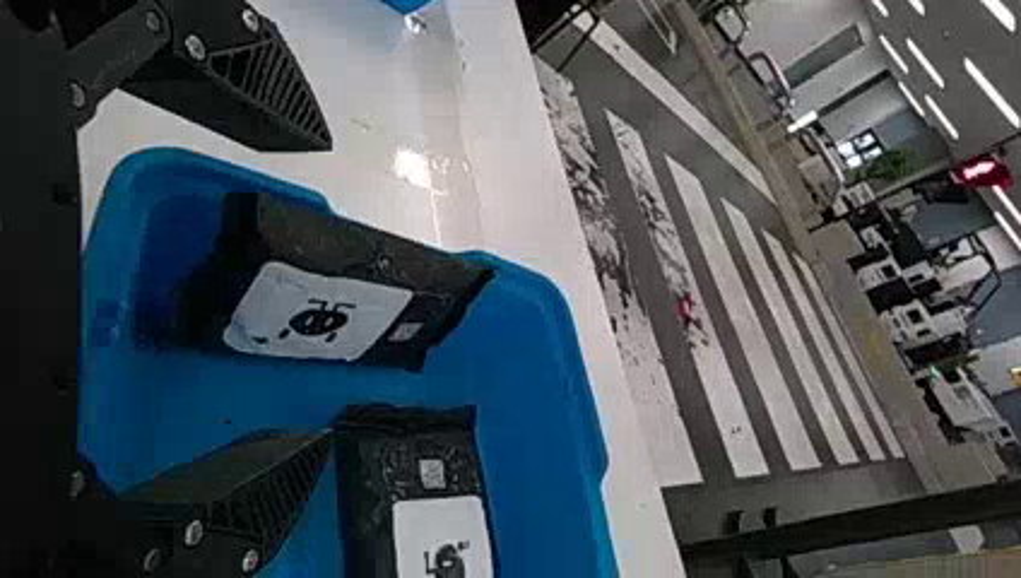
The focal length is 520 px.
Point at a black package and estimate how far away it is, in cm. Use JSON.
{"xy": [410, 468], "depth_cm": 24.9}
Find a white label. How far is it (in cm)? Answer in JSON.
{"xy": [441, 535], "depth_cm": 24.3}
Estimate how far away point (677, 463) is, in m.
1.968
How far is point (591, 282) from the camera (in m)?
0.526
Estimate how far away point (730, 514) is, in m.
2.081
